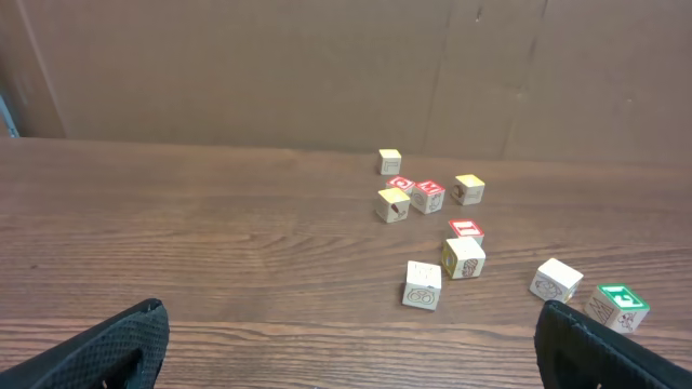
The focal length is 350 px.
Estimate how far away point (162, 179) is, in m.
0.49
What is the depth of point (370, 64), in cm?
55.7
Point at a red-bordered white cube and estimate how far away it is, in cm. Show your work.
Position in the image: (465, 228)
Edges: (449, 224), (484, 235)
Apparent size = √((484 - 449)² + (235 - 224)²) = 37 px
Real size ≈ 3.8 cm
Distance from the camera = focal length × real size / apparent size = 350 × 3.8 / 37 = 35.9 cm
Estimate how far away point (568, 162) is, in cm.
63.9
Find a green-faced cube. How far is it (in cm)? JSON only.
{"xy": [617, 306], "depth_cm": 29.4}
